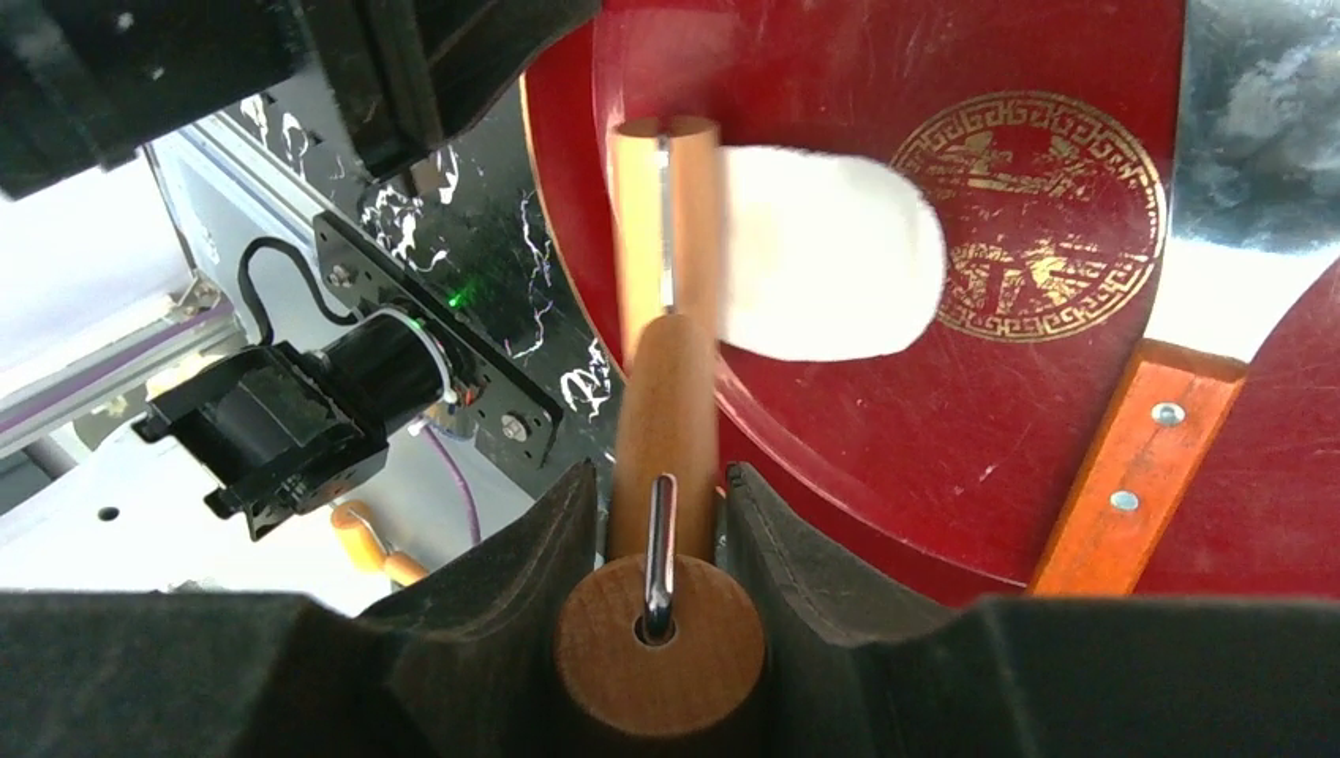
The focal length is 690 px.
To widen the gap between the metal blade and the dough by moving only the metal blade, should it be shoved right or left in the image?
Right.
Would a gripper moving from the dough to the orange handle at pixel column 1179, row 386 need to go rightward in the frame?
Yes.
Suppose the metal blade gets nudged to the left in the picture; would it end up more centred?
Yes.
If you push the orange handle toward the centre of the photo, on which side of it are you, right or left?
Right.
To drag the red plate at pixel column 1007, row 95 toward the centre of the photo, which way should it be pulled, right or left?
Left.
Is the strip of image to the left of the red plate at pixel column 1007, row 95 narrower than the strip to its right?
No.
